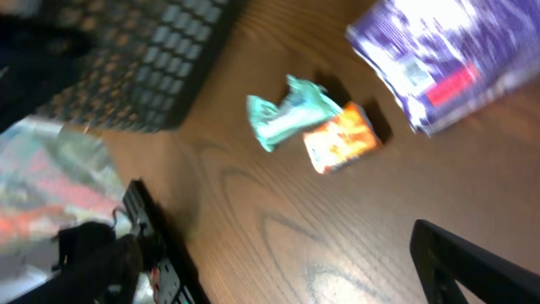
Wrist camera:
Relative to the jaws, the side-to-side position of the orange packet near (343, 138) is 3 inches to the right.
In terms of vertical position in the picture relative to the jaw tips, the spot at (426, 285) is further down.
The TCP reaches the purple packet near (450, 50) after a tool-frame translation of 6 inches to the right, 2 inches up and 6 inches forward.
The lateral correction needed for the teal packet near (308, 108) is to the right.
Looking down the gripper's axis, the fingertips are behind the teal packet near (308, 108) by 9 inches.
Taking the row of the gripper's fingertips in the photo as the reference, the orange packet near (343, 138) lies above it.
